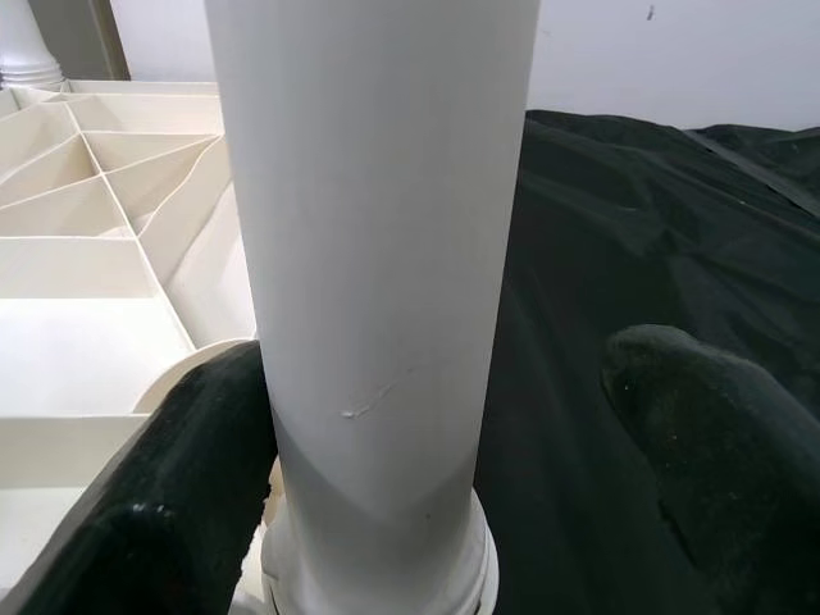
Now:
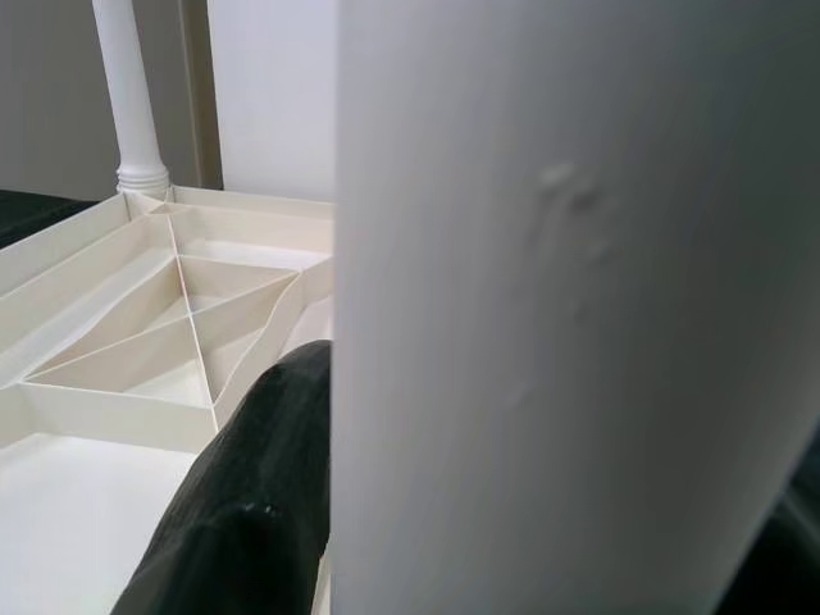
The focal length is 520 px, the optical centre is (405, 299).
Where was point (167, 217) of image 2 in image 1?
[64, 104]
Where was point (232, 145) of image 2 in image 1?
[125, 27]
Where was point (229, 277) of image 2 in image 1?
[142, 146]
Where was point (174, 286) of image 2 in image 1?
[83, 158]
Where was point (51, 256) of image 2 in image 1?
out of view
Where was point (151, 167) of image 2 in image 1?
[38, 61]
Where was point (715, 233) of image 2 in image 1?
out of view
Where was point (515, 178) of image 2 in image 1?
out of view
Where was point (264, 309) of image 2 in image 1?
[183, 167]
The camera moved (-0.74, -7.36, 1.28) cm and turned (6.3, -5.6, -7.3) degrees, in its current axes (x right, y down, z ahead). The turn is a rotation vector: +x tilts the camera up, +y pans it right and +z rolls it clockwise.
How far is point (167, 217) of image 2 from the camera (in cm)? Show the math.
Match in image 1: (64, 104)
Lens distortion: small
With the camera's turn undone = (64, 104) rotated by (-6.3, 5.6, 7.3) degrees = (164, 141)
Disparity in y = 141 − 217 = -76 px
Pixels from centre = 141 − 299 = -158 px
Depth = (focal length × move down − pixels from centre × move ahead) / disparity = (520 × (-7.36) − (-158) × 1.28) / (-76) = (-3827.2 − (-202.24)) / (-76) = -3624.96 / (-76) = 47.7 cm
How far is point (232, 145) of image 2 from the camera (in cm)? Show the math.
Match in image 1: (125, 27)
Lens distortion: small
With the camera's turn undone = (125, 27) rotated by (-6.3, 5.6, 7.3) degrees = (229, 79)
Disparity in y = 79 − 145 = -66 px
Pixels from centre = 79 − 299 = -220 px
Depth = (focal length × move down − pixels from centre × move ahead) / disparity = (520 × (-7.36) − (-220) × 1.28) / (-66) = (-3827.2 − (-281.6)) / (-66) = -3545.6 / (-66) = 53.7 cm
